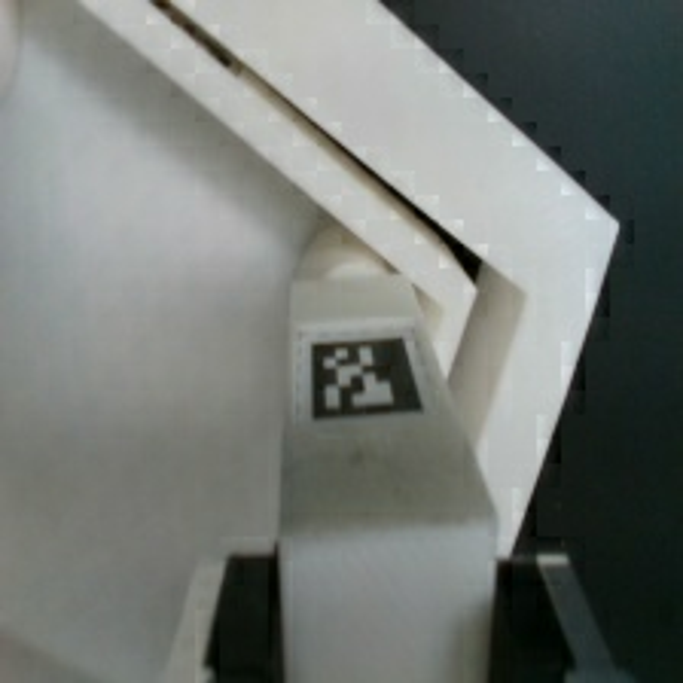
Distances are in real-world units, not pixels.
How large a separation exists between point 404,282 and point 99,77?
8.8cm

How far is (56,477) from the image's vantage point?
152mm

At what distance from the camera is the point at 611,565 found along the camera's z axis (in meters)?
0.19

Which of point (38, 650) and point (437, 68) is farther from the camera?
point (38, 650)

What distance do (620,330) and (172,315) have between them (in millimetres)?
149

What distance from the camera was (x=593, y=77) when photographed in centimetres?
15.0

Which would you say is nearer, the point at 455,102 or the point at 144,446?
the point at 455,102

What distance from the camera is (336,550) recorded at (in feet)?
0.22

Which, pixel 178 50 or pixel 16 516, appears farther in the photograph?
pixel 16 516

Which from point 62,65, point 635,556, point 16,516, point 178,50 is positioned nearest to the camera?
point 178,50

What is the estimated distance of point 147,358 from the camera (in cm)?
14.8

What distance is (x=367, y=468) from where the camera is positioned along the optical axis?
7.4cm

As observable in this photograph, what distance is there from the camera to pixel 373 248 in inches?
4.89

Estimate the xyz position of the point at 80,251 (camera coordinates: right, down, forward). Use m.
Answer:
(-0.077, -0.014, 0.140)

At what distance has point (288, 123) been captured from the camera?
0.12 metres

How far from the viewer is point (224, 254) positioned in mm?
144

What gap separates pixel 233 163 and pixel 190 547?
7.4 centimetres

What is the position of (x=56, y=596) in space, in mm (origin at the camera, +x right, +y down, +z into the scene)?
(-96, 48, 160)

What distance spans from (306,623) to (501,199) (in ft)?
0.27

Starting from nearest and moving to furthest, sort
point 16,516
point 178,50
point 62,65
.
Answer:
1. point 178,50
2. point 62,65
3. point 16,516

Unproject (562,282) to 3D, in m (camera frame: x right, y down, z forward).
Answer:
(0.058, -0.008, 0.130)

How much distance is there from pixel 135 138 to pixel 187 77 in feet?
0.11
